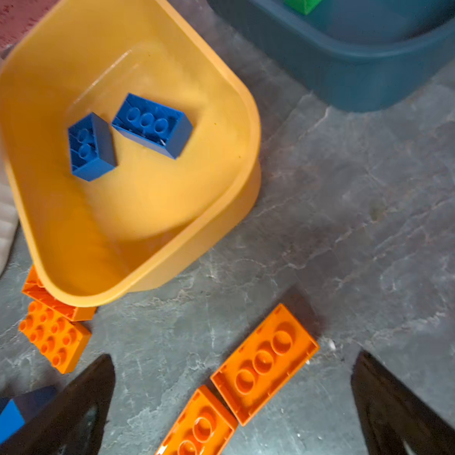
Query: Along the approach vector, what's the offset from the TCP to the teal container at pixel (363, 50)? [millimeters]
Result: 87 mm.
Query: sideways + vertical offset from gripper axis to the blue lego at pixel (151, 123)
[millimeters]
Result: 62 mm to the left / 60 mm up.
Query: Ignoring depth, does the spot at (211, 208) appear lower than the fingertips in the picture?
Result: No.
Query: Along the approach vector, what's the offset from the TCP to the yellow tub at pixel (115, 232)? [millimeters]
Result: 137 mm.
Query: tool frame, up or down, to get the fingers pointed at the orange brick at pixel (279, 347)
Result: Down.
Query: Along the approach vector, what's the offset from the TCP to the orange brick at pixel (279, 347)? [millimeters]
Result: 49 mm.
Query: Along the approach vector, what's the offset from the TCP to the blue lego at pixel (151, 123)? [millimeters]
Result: 163 mm.
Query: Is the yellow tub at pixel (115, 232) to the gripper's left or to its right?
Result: Left.
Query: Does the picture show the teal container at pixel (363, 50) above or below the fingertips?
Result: Above.
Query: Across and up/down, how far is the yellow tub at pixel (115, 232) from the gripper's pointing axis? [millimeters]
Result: 97 mm to the left / 20 mm down.
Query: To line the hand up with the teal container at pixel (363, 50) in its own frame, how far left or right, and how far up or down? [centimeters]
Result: 6.8 cm to the right / 10.1 cm up.
